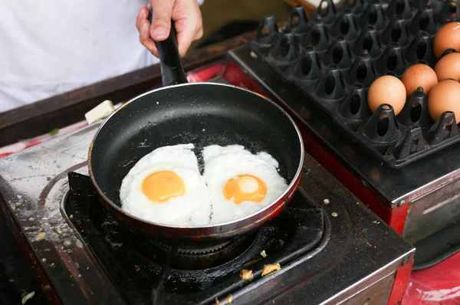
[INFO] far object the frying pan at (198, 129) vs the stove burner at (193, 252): the frying pan
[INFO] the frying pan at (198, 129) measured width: 25.4 cm
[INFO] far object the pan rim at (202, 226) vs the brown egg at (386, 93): the brown egg
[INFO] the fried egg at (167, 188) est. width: 9.4 cm
